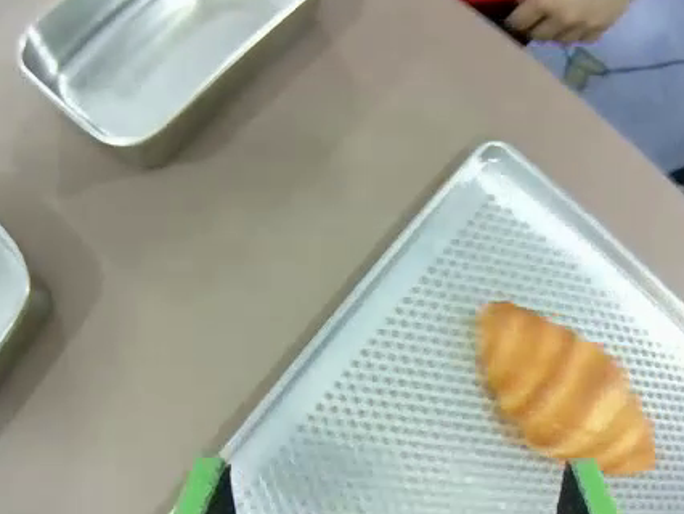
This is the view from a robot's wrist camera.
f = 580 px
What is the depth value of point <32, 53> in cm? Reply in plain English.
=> 31.6cm, roughly.
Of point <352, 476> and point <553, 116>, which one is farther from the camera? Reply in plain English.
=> Point <553, 116> is deeper.
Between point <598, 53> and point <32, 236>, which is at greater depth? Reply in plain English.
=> Point <598, 53> is farther.
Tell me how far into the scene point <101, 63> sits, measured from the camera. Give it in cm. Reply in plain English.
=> Depth: 36.1cm.
